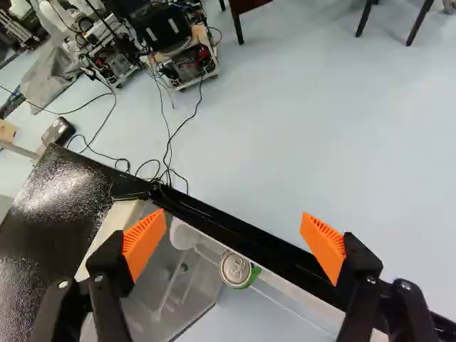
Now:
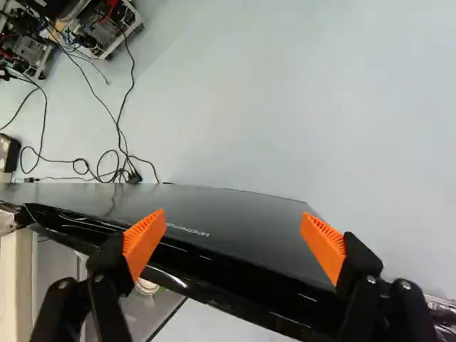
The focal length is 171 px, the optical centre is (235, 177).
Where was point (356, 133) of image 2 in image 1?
[388, 208]
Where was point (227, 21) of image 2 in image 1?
[287, 90]
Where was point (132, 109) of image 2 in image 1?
[186, 132]
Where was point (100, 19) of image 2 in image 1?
[189, 62]
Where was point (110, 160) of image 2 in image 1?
[150, 168]
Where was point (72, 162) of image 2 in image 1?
[115, 160]
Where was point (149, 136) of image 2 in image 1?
[194, 158]
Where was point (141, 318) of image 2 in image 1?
[148, 330]
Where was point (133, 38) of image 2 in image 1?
[207, 82]
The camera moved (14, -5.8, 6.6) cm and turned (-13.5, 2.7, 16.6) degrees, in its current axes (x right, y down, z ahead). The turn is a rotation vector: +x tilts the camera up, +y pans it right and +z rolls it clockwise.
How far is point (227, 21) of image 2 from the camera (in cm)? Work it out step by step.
Same point in image 1: (287, 90)
Lens distortion: small
Corrected for the turn = (287, 90) rotated by (13.5, -2.7, -16.6) degrees = (249, 20)
Disparity in x = 249 − 227 = 22 px
Pixels from centre = 249 − 235 = 14 px
Depth = (focal length × move right − pixels from centre × move ahead) / disparity = (171 × 14 − 14 × 6.6) / 22 = (2394 − 92.4) / 22 = 2301.6 / 22 = 104.6 cm
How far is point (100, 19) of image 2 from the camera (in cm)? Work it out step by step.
Same point in image 1: (189, 62)
Lens distortion: too large to triangulate
Estimated depth ≈ 104.4 cm
